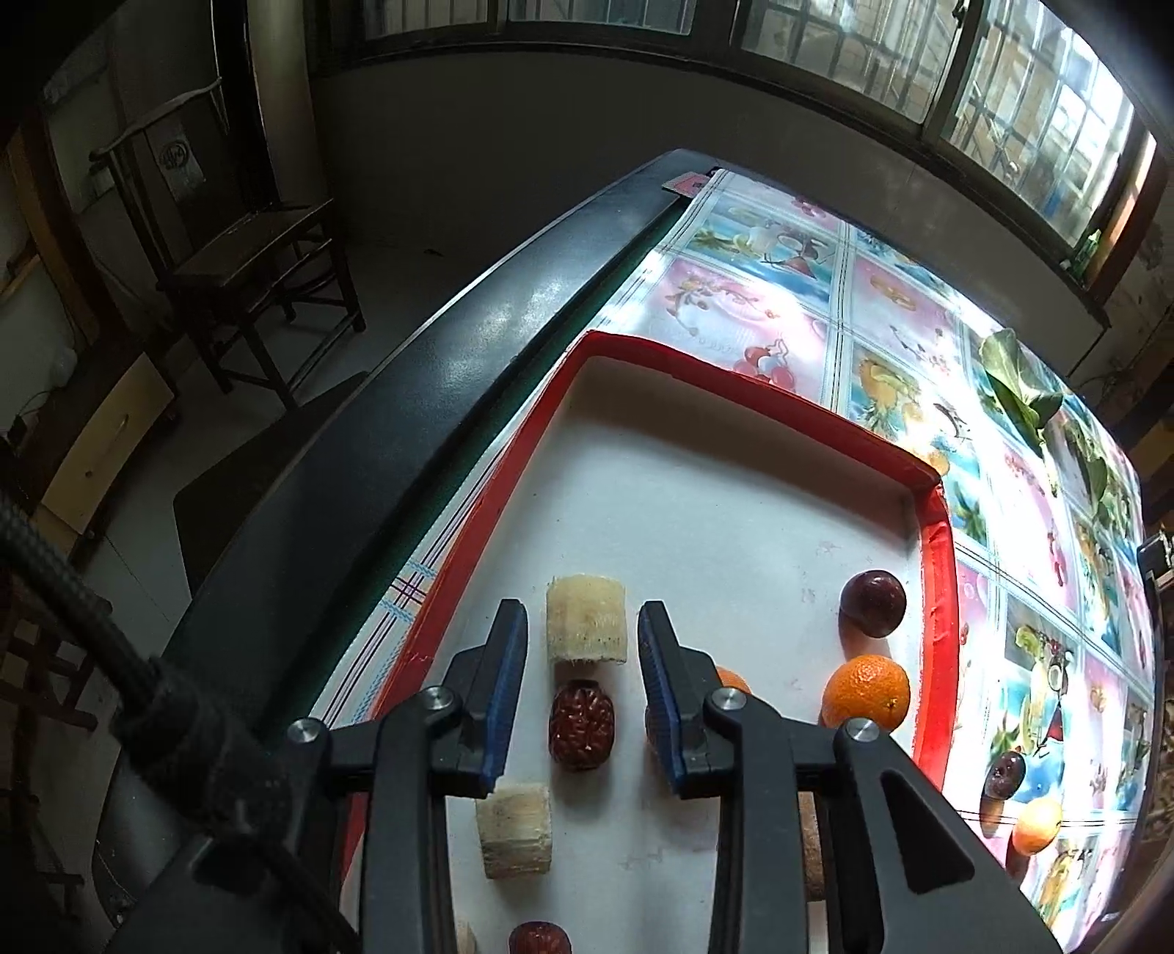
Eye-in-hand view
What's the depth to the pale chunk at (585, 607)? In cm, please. 13.7 centimeters
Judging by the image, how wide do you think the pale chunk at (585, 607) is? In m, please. 0.025 meters
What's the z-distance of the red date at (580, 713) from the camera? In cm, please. 12.6 centimeters
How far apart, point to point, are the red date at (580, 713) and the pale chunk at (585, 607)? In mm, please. 33 millimeters
